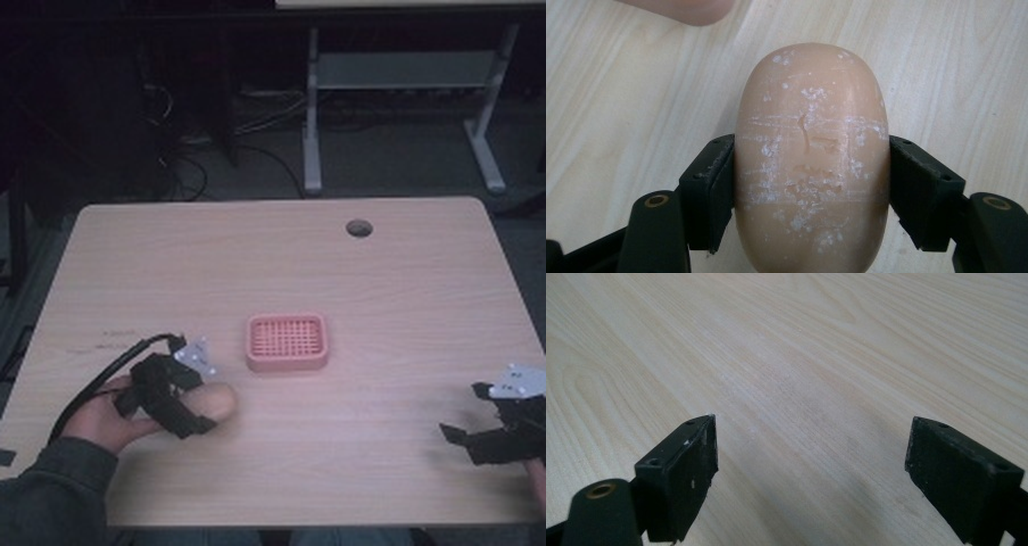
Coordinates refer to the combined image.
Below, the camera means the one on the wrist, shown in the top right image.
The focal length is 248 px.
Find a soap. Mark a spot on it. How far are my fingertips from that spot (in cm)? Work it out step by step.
Where the fingertips would meet: at (808, 152), depth ~ 11.4 cm
Soap: at (811, 158), depth ~ 7.3 cm
Ahead = object depth - fingertip depth = 7.3 - 11.4 = -4.1 cm
Right of the fingertips ~ -0.2 cm
Down from the fingertips ~ -0.1 cm
Straight-line distance = sqrt(ahead**2 + right**2 + down**2) = sqrt((-4.1)**2 + (-0.2)**2 + (-0.1)**2) = 4.1 cm
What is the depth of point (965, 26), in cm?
14.6
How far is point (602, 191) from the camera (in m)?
0.131
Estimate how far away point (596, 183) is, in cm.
13.1
